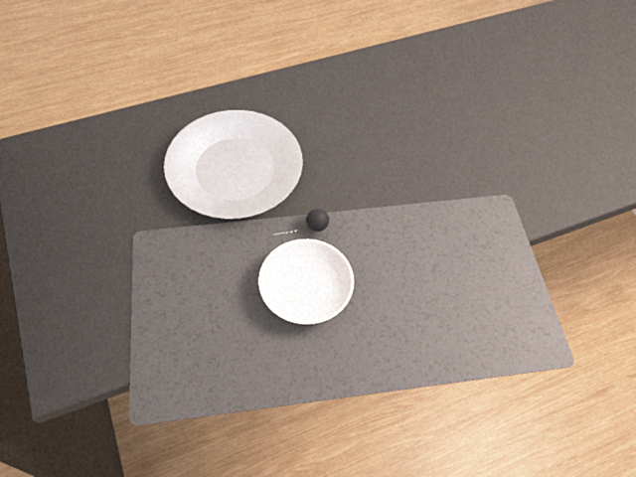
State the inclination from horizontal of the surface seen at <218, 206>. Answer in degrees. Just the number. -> 23
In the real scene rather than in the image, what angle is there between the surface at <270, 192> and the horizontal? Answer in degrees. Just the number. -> 22
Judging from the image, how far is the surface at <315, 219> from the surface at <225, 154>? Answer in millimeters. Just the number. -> 234
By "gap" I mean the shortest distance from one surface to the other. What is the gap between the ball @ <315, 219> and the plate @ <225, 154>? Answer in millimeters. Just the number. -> 50
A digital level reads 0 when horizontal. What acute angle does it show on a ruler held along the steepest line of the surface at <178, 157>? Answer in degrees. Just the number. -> 25
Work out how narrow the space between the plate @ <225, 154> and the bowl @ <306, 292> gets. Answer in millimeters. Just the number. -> 77
